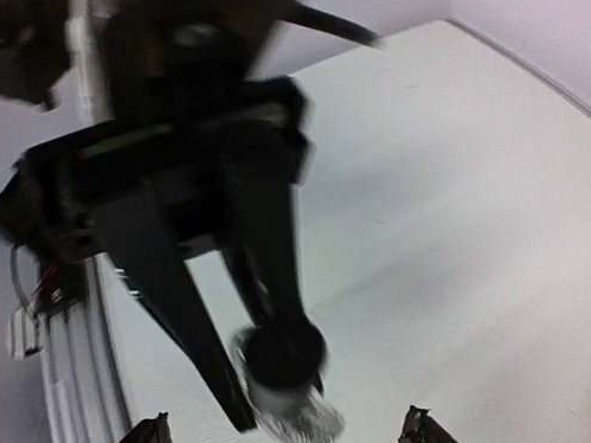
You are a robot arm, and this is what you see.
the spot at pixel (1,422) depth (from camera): 36.0 cm
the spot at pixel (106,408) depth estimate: 35.5 cm
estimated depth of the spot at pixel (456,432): 29.7 cm
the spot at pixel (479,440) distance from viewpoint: 28.9 cm
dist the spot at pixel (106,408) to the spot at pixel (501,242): 44.8 cm
